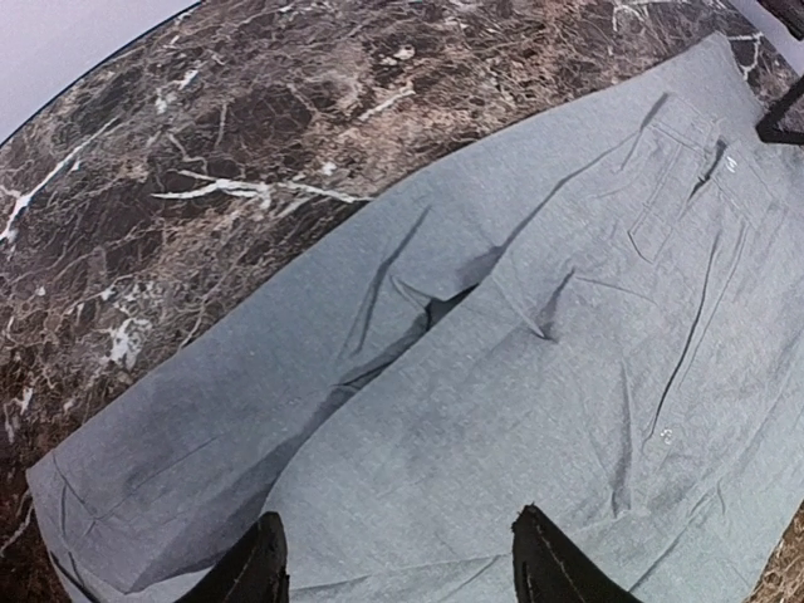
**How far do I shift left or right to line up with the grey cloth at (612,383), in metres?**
0.118 metres to the right

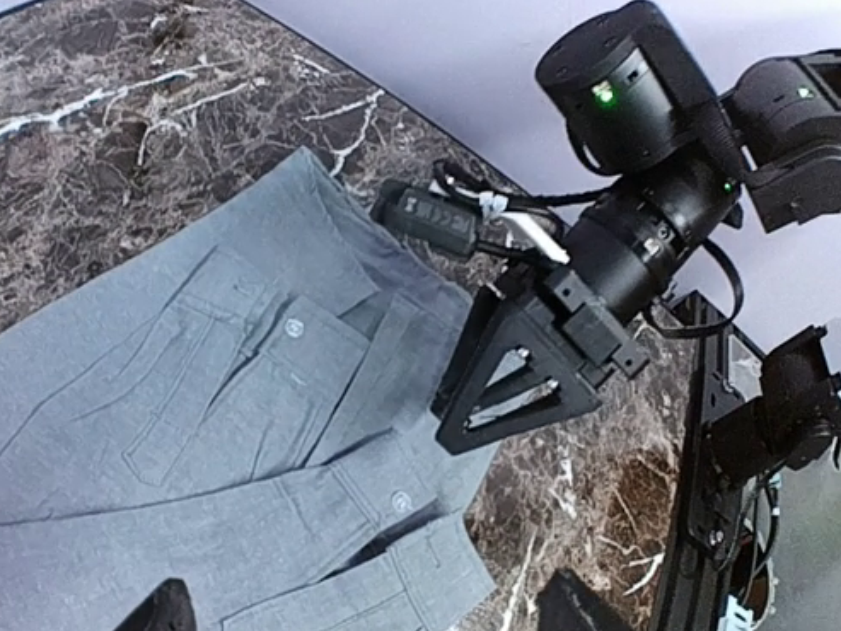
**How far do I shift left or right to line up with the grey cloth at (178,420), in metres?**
0.094 metres to the left

